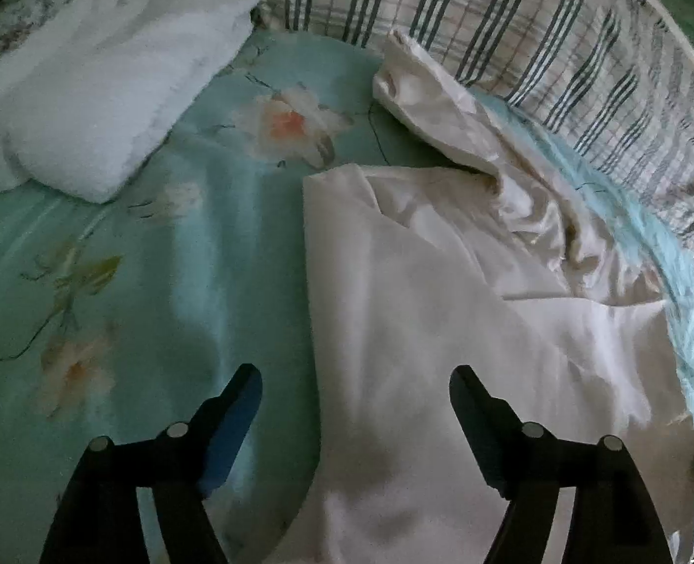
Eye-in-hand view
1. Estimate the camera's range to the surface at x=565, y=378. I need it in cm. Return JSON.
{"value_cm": 16.1}
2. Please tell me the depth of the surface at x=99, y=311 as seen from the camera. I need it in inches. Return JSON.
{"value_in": 4.9}
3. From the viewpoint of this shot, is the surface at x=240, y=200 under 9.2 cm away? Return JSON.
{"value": false}
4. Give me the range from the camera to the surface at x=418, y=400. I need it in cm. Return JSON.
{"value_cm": 13.4}
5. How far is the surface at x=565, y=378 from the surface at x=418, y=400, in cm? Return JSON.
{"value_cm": 11.9}
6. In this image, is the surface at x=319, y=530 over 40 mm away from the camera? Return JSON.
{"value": true}
